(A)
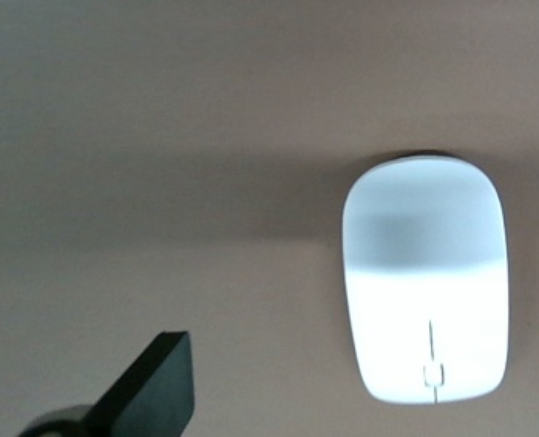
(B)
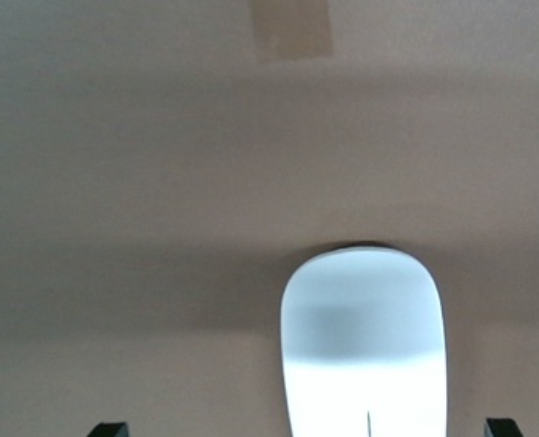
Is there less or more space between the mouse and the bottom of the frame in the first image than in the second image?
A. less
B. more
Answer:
B
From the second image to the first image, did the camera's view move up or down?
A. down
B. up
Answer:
A
